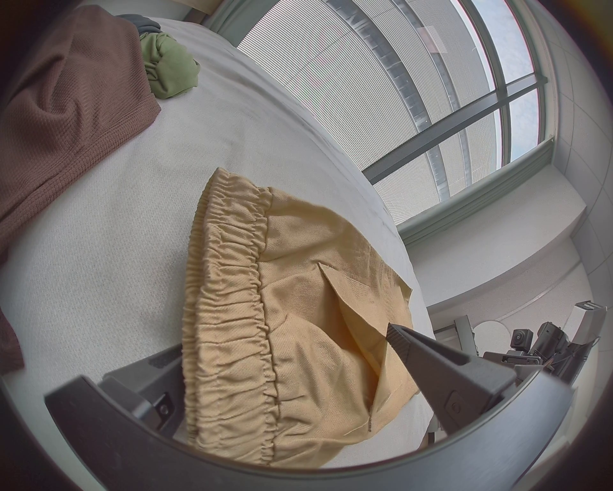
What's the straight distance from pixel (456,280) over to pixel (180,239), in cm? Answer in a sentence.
The direct distance between pixel (456,280) and pixel (180,239) works out to 215.1 centimetres.

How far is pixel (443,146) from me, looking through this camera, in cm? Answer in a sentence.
Pixel (443,146) has a depth from the camera of 100.5 centimetres.

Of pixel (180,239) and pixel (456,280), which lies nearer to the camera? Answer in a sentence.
In the depth comparison of pixel (180,239) and pixel (456,280), the closer one is pixel (180,239).

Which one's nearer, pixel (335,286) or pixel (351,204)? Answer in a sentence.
Looking at pixel (335,286) and pixel (351,204), what sits nearer the lens is pixel (335,286).

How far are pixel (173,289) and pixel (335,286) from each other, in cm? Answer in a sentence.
The 3D distance between pixel (173,289) and pixel (335,286) comes to 11.3 centimetres.

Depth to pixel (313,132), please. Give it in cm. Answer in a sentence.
The depth of pixel (313,132) is 49.1 centimetres.

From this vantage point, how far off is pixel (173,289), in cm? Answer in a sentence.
Pixel (173,289) lies at roughly 7.5 centimetres from the camera.

